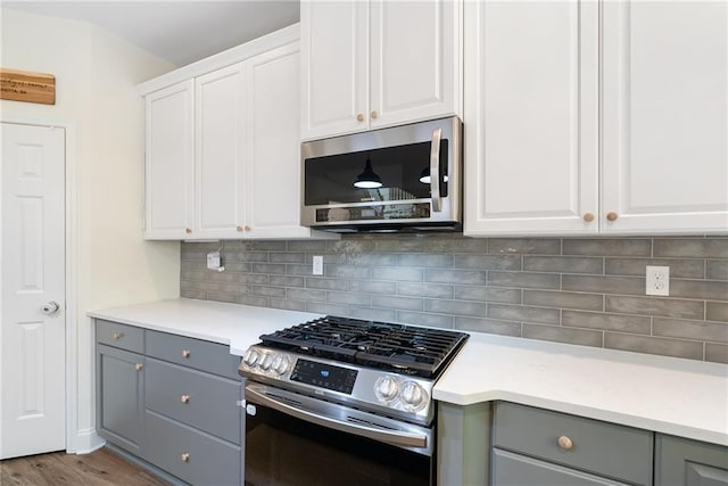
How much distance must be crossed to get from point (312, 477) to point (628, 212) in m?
1.46

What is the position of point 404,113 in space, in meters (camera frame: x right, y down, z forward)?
(0.17, -0.54, 1.61)

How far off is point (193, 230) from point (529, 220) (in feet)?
6.60

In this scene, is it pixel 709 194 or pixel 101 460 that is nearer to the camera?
pixel 709 194

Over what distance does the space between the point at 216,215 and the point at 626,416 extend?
2.18 meters

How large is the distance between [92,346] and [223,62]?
6.57 feet

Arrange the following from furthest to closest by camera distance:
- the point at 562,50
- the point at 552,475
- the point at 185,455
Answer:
the point at 185,455
the point at 562,50
the point at 552,475

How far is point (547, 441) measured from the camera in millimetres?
1144

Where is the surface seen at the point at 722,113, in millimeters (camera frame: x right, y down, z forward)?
(1055, -381, 1135)

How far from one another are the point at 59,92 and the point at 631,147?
313 centimetres

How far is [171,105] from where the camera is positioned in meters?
2.60

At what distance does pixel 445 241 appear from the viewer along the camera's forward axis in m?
1.92

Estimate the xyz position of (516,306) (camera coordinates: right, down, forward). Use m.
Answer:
(0.70, 0.29, 1.77)

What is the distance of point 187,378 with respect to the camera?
77.6 inches

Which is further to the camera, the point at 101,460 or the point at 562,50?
the point at 101,460

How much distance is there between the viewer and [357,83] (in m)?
1.71

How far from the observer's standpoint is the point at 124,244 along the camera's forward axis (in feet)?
8.88

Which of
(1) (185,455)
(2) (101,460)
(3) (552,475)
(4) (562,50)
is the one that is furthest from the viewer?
(2) (101,460)

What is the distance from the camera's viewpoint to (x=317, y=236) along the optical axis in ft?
6.67

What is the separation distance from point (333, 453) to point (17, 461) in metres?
2.32

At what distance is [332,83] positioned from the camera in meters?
1.77

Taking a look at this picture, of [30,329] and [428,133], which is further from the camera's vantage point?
[30,329]

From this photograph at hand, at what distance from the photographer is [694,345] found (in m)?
1.45
